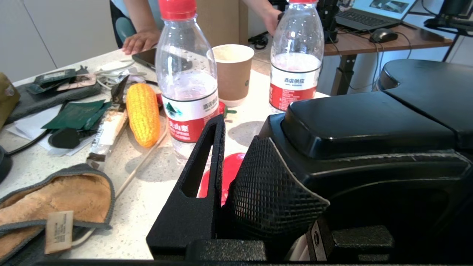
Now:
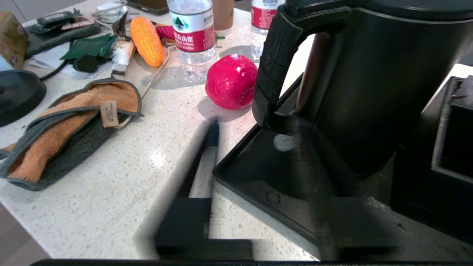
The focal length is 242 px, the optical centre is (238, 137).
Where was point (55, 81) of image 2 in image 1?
[27, 156]
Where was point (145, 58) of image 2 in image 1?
[136, 135]
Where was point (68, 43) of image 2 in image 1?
[59, 106]
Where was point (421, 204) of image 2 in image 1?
out of view
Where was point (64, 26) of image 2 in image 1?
[60, 87]
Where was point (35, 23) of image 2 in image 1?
[33, 81]
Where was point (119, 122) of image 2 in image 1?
[74, 239]
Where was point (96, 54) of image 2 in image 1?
[81, 126]
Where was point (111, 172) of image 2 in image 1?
out of view
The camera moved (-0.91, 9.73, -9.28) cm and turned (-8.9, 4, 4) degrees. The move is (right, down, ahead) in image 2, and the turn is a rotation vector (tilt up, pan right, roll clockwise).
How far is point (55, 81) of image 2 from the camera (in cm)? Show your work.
In image 1: (27, 156)
Lens distortion: small
With the camera's turn undone = (27, 156) rotated by (8.9, -4, -4) degrees = (-3, 135)
Disparity in x = -3 - 55 = -58 px
Pixels from centre = -3 - 238 = -241 px
Depth = (focal length × move right - pixels from centre × move ahead) / disparity = (242 × (-0.91) - (-241) × (-9.28)) / (-58) = (-220.22 - 2236.48) / (-58) = -2456.7 / (-58) = 42.4 cm
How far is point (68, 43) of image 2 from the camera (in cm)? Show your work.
In image 1: (59, 106)
Lens distortion: small
With the camera's turn undone = (59, 106) rotated by (8.9, -4, -4) degrees = (22, 78)
Disparity in x = 22 - 68 = -46 px
Pixels from centre = 22 - 238 = -216 px
Depth = (focal length × move right - pixels from centre × move ahead) / disparity = (242 × (-0.91) - (-216) × (-9.28)) / (-46) = (-220.22 - 2004.48) / (-46) = -2224.7 / (-46) = 48.4 cm
